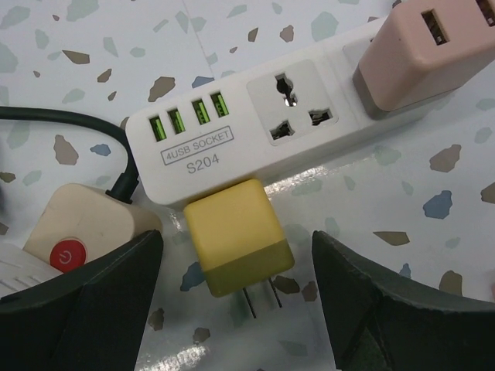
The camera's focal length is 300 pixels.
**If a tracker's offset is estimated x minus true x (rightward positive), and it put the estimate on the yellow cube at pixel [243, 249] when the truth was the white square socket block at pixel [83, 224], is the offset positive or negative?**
Positive

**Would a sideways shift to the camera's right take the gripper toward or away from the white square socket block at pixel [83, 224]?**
Away from

